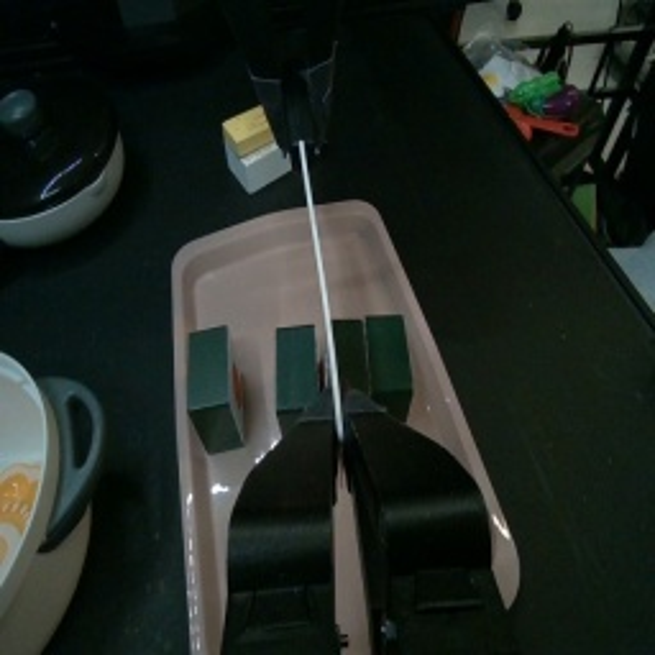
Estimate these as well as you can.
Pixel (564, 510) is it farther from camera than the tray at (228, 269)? nope
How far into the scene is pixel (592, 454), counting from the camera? 238 mm
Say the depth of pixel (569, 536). 217 mm
